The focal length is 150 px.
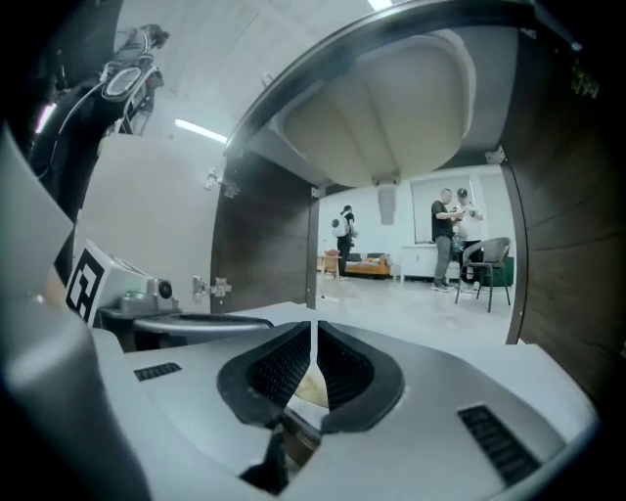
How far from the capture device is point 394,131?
0.697ft

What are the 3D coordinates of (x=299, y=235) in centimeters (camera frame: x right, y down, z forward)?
(-5.7, -6.1, 61.2)

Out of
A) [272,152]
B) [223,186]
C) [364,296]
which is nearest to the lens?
[223,186]

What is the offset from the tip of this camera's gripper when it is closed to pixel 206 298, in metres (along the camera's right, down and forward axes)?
(-0.271, 0.075, 0.221)

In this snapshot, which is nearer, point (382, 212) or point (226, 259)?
point (382, 212)

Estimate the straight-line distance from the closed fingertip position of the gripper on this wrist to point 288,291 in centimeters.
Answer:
47.6

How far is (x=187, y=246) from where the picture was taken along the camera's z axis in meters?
0.297

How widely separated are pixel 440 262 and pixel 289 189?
7.969ft

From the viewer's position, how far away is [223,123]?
0.315 metres

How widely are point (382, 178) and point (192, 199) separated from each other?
466mm

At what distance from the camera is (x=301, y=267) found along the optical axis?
619 millimetres

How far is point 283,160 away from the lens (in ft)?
1.661

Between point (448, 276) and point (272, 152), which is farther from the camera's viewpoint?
point (448, 276)

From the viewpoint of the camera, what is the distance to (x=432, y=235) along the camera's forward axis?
77.61 inches

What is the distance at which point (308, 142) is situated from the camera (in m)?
0.312

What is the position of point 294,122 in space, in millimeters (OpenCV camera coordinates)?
(-43, -296, 281)

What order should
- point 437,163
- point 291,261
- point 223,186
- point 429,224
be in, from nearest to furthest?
point 437,163 < point 223,186 < point 291,261 < point 429,224

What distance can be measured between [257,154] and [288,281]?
48.7 centimetres

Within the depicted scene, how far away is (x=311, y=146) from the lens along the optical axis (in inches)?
12.52

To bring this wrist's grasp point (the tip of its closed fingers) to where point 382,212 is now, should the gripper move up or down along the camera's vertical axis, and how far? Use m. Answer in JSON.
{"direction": "up", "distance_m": 0.137}

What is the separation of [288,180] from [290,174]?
32 mm

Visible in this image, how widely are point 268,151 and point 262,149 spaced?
2.2cm

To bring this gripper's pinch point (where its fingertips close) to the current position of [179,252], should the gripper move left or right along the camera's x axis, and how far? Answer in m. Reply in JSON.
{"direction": "left", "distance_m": 0.314}

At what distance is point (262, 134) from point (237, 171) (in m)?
0.139

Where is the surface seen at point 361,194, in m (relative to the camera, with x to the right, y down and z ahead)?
(1.439, -1.678, 4.185)

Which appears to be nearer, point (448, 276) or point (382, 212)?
point (382, 212)

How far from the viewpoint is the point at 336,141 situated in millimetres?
275
